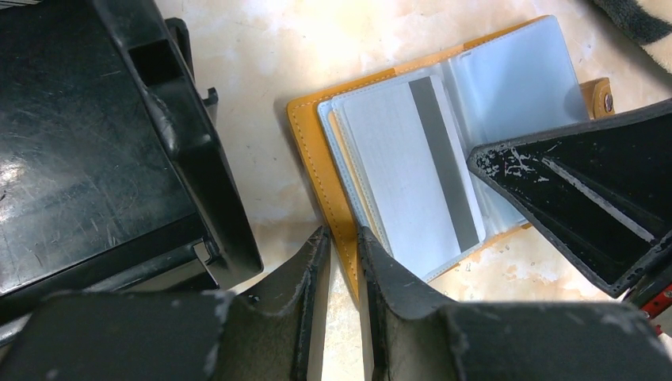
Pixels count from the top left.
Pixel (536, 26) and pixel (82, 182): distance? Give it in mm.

225 millimeters

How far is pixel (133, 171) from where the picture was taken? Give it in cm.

12.7 centimeters

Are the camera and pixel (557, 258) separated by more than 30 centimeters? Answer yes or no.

no

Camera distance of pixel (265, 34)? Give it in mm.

143 millimeters

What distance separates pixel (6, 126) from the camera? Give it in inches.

4.5 inches

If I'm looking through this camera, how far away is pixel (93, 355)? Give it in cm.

3.0 centimeters

